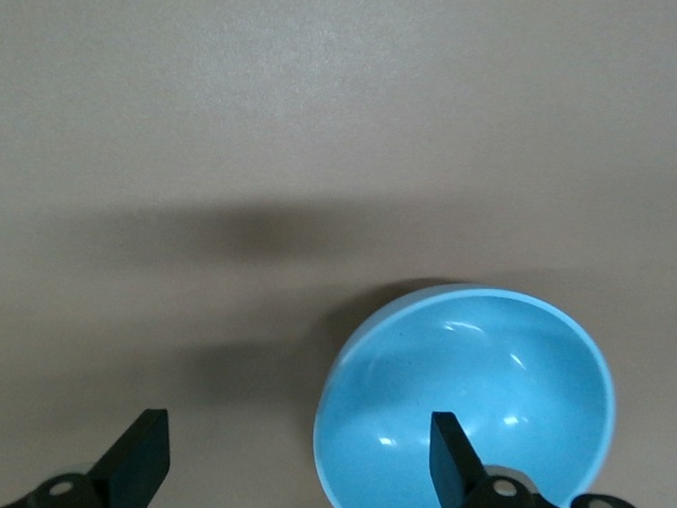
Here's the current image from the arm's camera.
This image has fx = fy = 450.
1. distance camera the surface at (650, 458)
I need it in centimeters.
27.6 cm
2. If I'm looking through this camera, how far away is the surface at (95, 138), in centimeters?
19.8 cm
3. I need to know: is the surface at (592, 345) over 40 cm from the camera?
No
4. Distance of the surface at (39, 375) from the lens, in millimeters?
225 mm
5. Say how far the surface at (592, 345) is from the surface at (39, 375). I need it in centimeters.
26.1 cm
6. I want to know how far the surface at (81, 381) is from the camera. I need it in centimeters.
22.8 cm
